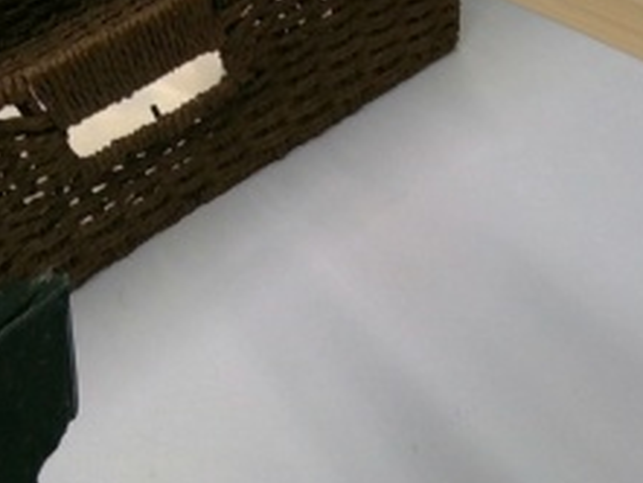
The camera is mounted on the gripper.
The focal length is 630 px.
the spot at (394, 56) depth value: 36 centimeters
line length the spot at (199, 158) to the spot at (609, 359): 21 centimeters
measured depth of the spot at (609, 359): 25 centimeters
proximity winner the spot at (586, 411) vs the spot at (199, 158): The spot at (586, 411)
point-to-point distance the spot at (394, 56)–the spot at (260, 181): 10 centimeters
